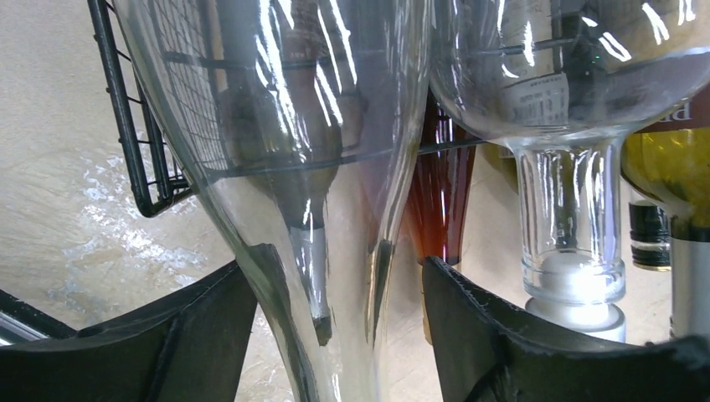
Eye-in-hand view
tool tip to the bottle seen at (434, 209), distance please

About 3.9 inches straight-line.

